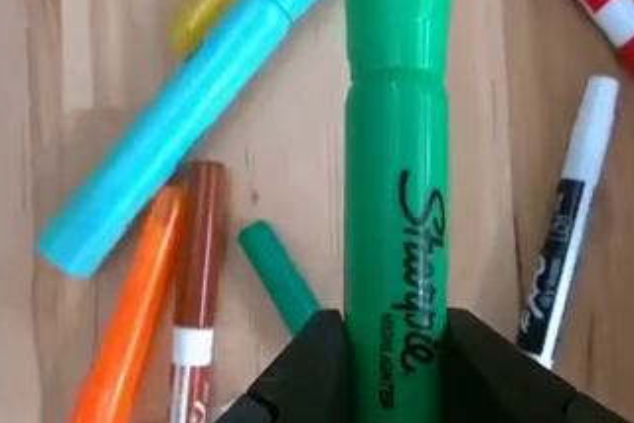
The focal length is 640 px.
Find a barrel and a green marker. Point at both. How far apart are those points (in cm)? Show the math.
Barrel: pixel (396, 388), depth: about 9.1 cm
Green marker: pixel (396, 167), depth: about 9.4 cm
Difference across the image: about 3.2 cm
Depth difference = 9.4 - 9.1 = 0.3 cm
Distance = sqrt(difference across the image^2 + depth difference^2) = sqrt(3.2^2 + 0.3^2) = 3.2 cm
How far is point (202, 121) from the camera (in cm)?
17.4
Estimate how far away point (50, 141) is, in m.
0.189
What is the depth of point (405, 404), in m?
0.091
